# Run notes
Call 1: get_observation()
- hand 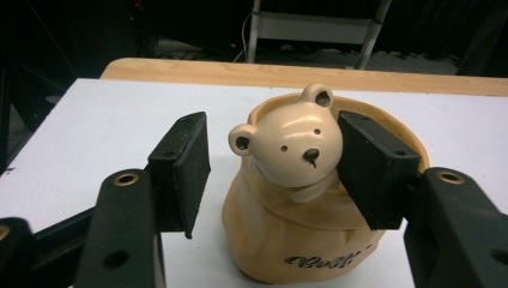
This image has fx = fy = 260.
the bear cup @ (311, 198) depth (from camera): 8.8cm
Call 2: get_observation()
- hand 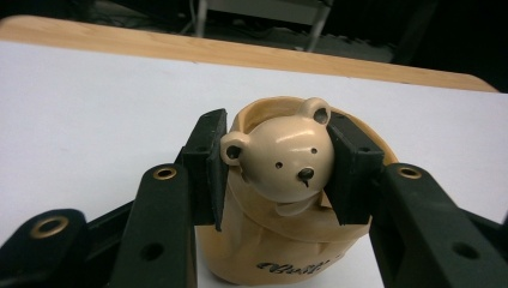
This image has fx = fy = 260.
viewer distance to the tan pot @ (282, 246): 9.8cm
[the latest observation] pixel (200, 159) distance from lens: 7.5cm
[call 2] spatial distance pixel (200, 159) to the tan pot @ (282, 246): 4.8cm
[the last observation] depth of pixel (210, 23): 191.3cm
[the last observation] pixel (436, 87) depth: 40.4cm
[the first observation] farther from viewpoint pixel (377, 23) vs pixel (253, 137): pixel (377, 23)
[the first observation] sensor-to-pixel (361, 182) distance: 8.1cm
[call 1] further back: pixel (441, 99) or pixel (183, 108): pixel (441, 99)
